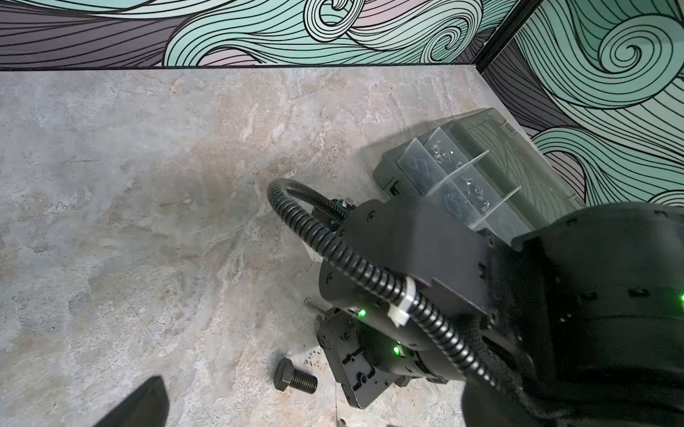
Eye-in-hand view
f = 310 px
Q: Work out which of the spot at pixel x=476, y=82 and the spot at pixel x=601, y=221 is closer to the camera.
A: For the spot at pixel x=476, y=82 versus the spot at pixel x=601, y=221, closer to the camera is the spot at pixel x=601, y=221.
Q: Along the viewing direction, how far away is the spot at pixel x=412, y=382? A rough figure will do.
A: The spot at pixel x=412, y=382 is at a depth of 0.36 m.
Q: What's the camera depth reading for the spot at pixel x=544, y=291? A rough figure will do.
A: The image puts the spot at pixel x=544, y=291 at a depth of 0.16 m.
Q: Along the viewing direction, how far away is the spot at pixel x=27, y=415? A rough figure will do.
A: The distance between the lens and the spot at pixel x=27, y=415 is 0.22 m.
